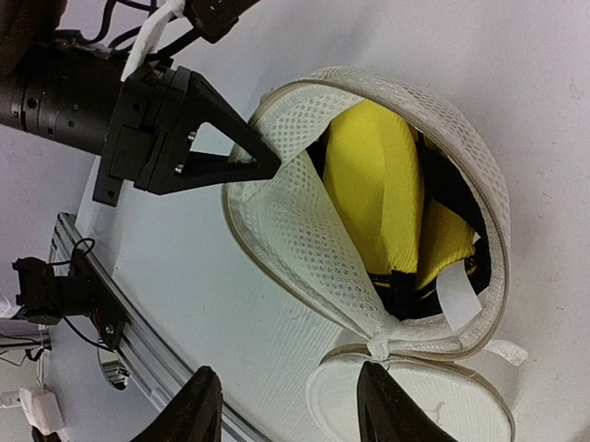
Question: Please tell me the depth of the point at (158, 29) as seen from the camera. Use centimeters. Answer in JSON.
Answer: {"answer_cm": 12.6}

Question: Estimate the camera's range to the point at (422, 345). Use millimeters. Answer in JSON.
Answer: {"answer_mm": 142}

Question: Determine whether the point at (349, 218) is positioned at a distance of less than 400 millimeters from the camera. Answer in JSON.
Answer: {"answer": true}

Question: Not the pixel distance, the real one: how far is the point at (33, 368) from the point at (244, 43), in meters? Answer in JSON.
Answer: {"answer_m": 0.862}

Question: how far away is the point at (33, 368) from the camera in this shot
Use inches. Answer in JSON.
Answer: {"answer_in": 22.0}

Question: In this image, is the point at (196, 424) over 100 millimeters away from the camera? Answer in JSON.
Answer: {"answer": false}

